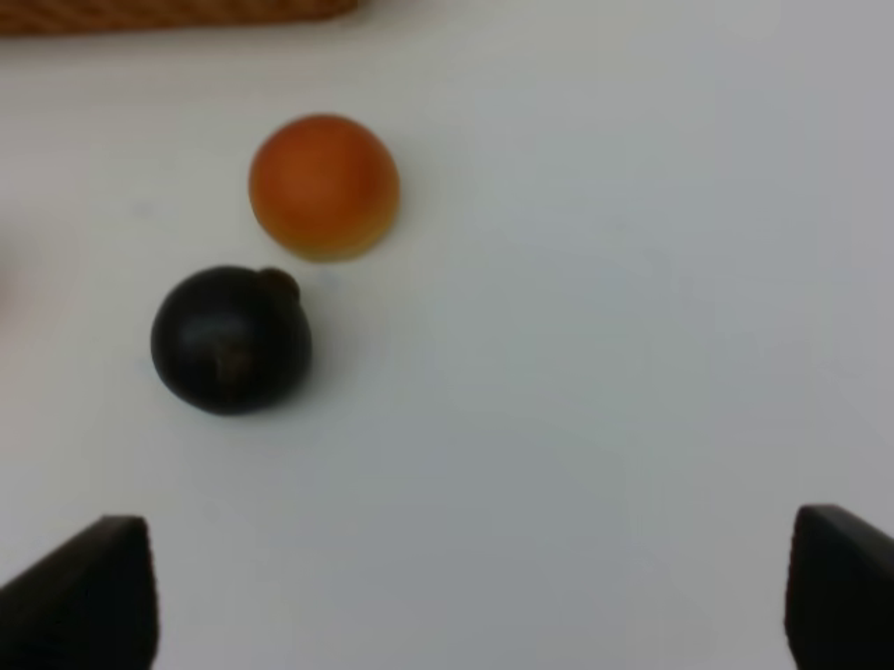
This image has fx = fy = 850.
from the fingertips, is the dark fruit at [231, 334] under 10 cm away no
